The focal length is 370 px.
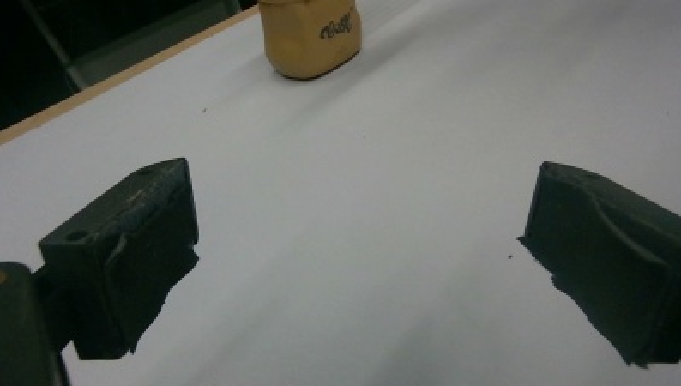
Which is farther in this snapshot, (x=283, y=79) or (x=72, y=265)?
(x=283, y=79)

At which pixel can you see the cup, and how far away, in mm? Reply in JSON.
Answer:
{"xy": [309, 28], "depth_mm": 277}

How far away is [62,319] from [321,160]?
17.3 centimetres

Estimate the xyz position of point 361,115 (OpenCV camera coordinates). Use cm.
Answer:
(1.4, -5.3, 25.5)

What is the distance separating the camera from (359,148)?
0.23 m

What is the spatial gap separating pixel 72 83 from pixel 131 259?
1714 mm

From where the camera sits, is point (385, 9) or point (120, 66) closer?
point (385, 9)

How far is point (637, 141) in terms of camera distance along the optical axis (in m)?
0.19

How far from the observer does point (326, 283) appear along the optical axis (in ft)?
0.54

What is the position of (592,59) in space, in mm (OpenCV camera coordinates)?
(172, -91, 255)

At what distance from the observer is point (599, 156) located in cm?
19.0

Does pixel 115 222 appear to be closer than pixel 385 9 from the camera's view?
Yes

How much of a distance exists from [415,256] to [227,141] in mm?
162

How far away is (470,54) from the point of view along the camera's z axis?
0.29 m

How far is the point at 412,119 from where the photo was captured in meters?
0.24

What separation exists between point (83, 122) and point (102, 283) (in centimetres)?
33.7

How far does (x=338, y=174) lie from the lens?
215 millimetres

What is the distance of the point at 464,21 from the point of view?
0.34 meters
